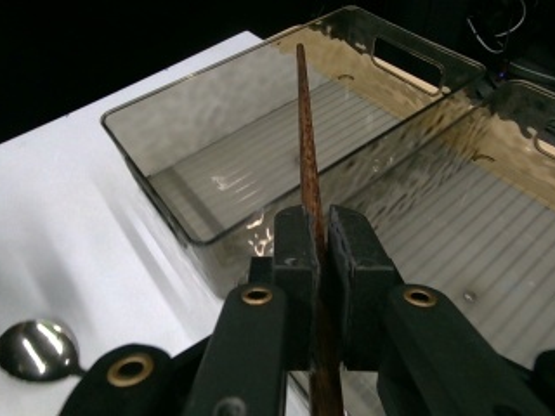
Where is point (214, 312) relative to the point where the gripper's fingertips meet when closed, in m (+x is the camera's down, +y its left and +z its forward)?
(0.066, 0.053, 0.149)

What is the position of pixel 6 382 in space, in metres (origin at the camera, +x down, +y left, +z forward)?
(0.113, 0.176, 0.243)

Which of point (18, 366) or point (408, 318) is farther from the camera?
point (18, 366)

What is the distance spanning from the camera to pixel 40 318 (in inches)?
10.58

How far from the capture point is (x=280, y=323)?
59mm

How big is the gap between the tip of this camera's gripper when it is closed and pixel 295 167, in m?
0.229

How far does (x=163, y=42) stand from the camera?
67.2cm

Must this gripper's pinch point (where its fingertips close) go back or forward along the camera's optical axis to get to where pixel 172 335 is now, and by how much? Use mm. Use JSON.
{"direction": "forward", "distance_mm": 142}

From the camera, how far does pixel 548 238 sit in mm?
275

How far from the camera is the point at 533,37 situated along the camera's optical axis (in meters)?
1.391

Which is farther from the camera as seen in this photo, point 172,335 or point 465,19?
point 465,19

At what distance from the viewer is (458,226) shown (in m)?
0.288

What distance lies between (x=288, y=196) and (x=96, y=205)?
20.0cm

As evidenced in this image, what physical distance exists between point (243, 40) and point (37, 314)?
1.262ft

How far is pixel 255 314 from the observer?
6.2 centimetres

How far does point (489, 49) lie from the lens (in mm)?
1320

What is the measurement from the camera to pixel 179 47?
695 millimetres

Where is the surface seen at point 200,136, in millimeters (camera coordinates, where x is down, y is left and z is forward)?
(-67, 72, 353)

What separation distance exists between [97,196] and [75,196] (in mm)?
22

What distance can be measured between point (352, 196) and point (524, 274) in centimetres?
14.4

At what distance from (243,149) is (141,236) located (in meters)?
0.122

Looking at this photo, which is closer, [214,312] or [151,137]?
[214,312]

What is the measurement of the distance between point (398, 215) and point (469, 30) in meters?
1.255

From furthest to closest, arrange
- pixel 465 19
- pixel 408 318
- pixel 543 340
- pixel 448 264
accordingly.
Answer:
pixel 465 19 > pixel 448 264 > pixel 543 340 > pixel 408 318

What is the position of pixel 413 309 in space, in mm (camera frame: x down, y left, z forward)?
(17, -23, 63)

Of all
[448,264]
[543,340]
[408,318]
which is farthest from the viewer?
[448,264]

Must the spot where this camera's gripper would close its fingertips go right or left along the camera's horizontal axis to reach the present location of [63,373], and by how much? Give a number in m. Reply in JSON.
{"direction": "left", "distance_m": 0.146}
